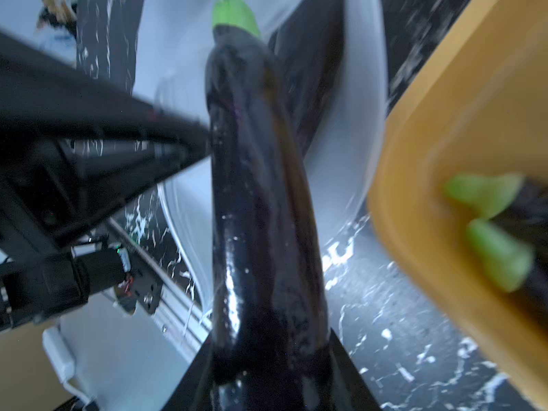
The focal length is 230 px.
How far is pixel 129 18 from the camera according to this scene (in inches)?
12.33

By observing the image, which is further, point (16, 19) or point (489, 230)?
point (16, 19)

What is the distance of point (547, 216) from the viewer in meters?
0.108

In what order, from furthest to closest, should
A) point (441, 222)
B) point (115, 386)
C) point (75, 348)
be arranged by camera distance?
1. point (75, 348)
2. point (115, 386)
3. point (441, 222)

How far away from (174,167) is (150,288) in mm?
324

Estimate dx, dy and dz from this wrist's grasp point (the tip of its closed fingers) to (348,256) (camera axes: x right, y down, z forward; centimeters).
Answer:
(6.2, -1.2, 9.9)

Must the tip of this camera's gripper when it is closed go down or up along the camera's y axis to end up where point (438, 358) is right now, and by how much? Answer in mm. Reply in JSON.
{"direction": "down", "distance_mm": 54}

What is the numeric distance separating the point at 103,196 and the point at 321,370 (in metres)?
0.108

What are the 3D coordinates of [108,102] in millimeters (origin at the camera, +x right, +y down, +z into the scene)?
(-56, -32, 78)

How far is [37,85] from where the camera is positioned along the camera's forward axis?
2.66 inches

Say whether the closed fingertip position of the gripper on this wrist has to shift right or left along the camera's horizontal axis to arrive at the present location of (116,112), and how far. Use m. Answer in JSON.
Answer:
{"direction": "left", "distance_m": 0.054}

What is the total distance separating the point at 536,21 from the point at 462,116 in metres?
0.048

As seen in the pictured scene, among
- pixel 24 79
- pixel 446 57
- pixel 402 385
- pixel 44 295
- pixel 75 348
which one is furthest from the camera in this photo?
pixel 75 348

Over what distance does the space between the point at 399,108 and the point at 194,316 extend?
332mm

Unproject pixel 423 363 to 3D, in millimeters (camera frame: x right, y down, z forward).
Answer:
(114, 112, 173)

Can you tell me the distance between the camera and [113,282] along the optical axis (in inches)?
14.55

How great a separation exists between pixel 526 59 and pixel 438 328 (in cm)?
16.2

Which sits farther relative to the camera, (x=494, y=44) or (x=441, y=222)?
(x=441, y=222)

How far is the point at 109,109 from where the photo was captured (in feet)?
0.254

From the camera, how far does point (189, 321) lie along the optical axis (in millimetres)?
328

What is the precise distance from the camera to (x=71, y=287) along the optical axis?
1.020 ft

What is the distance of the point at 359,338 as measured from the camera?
19.8cm

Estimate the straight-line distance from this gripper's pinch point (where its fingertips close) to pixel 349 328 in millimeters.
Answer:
134

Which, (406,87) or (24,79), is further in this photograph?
(406,87)

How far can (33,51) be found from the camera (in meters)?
0.072

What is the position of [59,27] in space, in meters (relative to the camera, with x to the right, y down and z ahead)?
(-0.404, -0.314, 0.440)

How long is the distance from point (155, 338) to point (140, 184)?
380 millimetres
